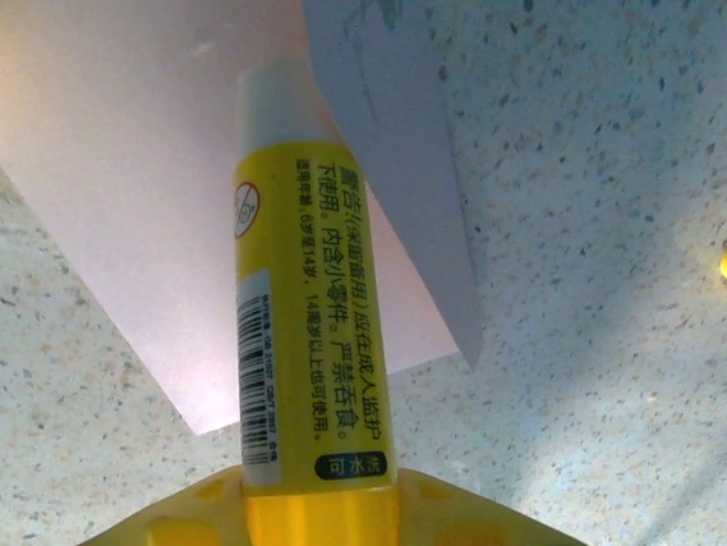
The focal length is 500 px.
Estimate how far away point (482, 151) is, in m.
0.140
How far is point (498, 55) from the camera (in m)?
0.126
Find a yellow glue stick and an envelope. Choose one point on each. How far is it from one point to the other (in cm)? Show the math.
Yellow glue stick: pixel (316, 429), depth ≈ 8.0 cm
Envelope: pixel (101, 101), depth ≈ 11.9 cm
Difference in the image plane ≈ 8.6 cm
Depth difference = 11.9 - 8.0 = 3.9 cm
Straight-line distance = sqrt(difference in the image plane^2 + depth difference^2) = sqrt(8.6^2 + 3.9^2) = 9.4 cm
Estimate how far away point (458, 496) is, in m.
0.078
